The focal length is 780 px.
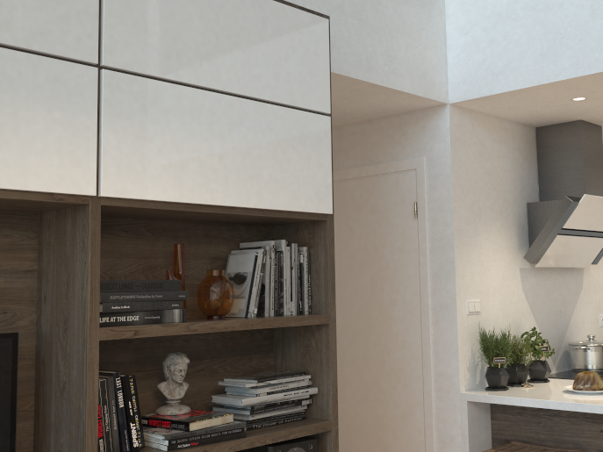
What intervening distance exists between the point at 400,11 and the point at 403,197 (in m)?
1.05

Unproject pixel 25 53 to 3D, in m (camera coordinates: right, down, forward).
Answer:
(-0.76, -0.48, 2.17)

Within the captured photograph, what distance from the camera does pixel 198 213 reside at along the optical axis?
2.64 m

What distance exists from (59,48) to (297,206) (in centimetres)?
101

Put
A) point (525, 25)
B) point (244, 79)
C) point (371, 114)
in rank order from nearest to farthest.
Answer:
point (244, 79)
point (525, 25)
point (371, 114)

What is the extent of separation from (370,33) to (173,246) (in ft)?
5.19

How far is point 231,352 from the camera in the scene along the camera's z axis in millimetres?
3026

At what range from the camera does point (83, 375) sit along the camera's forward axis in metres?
2.27

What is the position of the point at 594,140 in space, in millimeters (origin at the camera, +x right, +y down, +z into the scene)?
(1836, -532, 4768)

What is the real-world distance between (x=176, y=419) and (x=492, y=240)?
244 centimetres

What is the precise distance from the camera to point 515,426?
4095mm

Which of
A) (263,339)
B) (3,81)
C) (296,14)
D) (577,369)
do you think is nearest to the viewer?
(3,81)

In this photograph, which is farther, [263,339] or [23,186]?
[263,339]

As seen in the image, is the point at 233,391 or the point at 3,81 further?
the point at 233,391

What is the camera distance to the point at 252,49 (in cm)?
276

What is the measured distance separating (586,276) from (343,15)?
2719 mm

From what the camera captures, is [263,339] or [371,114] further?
[371,114]

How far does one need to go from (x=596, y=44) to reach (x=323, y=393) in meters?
2.10

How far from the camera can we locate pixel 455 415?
4108 mm

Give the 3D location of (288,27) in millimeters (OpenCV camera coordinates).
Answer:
(-49, -741, 2890)

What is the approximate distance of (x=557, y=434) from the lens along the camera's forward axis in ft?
12.9

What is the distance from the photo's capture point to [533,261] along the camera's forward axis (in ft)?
14.9

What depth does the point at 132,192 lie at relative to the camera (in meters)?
2.38
